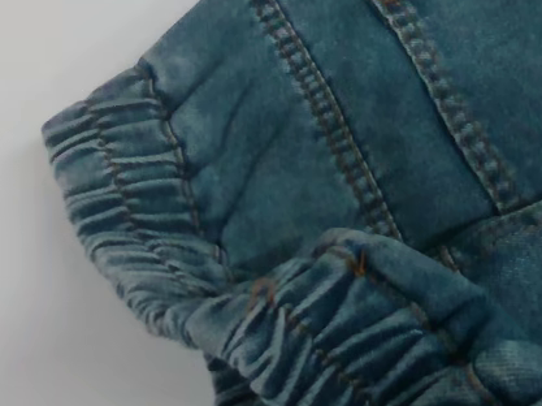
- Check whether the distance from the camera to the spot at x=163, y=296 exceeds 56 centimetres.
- No.
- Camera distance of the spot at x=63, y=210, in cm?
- 29.1 centimetres.
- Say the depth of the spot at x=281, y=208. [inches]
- 10.6 inches.
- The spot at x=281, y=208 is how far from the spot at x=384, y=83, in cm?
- 5.8 centimetres.
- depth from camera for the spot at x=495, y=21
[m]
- 0.279 metres.
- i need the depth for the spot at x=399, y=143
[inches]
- 10.7 inches.
